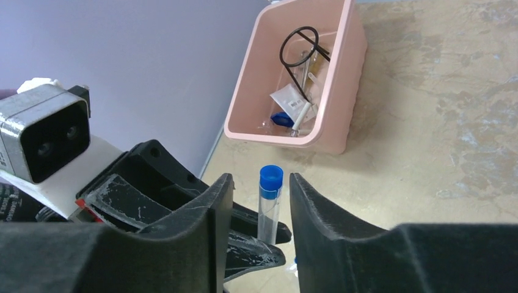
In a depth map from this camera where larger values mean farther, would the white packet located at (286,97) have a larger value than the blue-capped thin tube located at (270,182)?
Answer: yes
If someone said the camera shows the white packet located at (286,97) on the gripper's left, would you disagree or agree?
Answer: disagree
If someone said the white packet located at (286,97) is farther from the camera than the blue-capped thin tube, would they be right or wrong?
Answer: right
